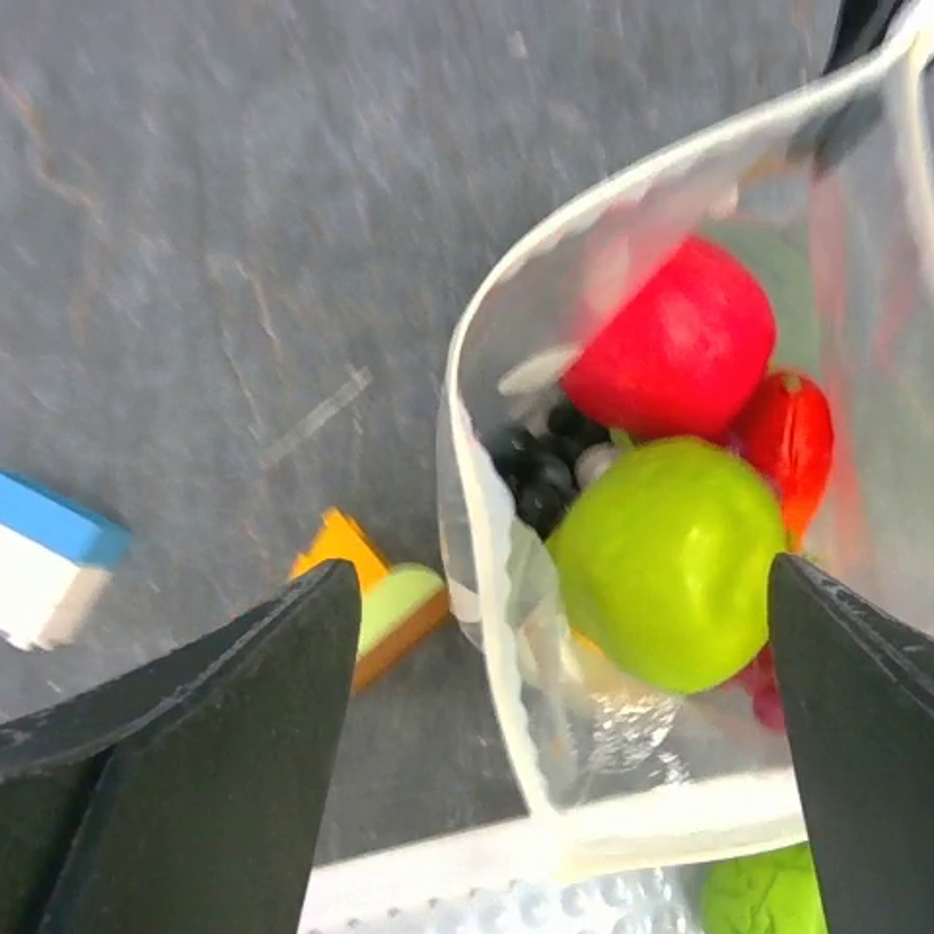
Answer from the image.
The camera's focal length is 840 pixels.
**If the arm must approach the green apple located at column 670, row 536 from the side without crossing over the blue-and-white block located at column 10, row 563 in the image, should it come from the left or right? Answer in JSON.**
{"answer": "right"}

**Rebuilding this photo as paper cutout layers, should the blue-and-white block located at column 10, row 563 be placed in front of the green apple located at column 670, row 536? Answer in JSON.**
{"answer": "no"}

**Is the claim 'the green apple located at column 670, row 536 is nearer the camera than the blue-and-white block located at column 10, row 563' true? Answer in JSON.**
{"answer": "yes"}

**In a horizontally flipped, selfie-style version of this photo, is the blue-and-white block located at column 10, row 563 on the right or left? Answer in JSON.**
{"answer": "right"}

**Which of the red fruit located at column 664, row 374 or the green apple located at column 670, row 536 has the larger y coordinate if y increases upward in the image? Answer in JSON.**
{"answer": "the red fruit"}

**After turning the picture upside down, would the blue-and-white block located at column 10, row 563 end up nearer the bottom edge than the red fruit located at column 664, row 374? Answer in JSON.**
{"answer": "no"}

